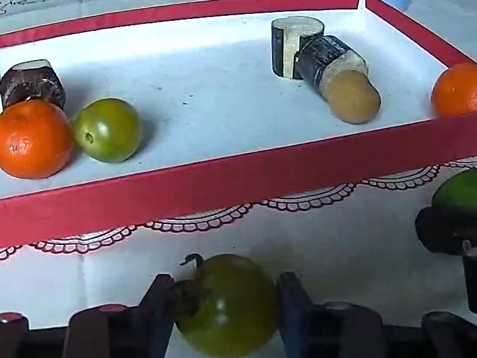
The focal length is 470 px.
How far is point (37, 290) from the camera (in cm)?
17.5
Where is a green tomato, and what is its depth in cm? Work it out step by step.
Position in the image: (108, 130)
Edges: (75, 138), (140, 124)
Apparent size = √((140 - 75)² + (138 - 124)²) = 66 px
Actual size ≈ 3.3 cm
Depth = focal length · actual size / apparent size = 470 · 3.3 / 66 = 23.5 cm
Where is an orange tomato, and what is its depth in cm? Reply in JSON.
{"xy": [31, 141], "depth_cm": 21.4}
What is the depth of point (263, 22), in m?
0.36
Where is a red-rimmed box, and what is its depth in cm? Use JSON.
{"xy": [235, 132], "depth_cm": 25.9}
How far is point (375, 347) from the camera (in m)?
0.08
